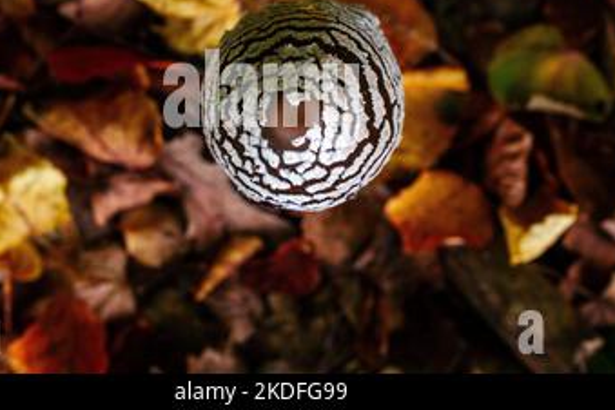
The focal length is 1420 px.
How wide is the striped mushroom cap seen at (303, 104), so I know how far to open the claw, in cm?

Best guess: 5.7 cm.

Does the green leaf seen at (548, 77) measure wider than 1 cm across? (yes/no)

yes

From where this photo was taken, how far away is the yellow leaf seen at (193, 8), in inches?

Around 20.9 in.

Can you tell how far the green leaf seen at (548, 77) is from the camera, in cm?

Around 54.5 cm.

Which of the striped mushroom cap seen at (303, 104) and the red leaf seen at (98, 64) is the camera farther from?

Farther: the red leaf

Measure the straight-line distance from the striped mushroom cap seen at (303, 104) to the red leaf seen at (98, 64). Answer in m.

About 0.175 m apart.

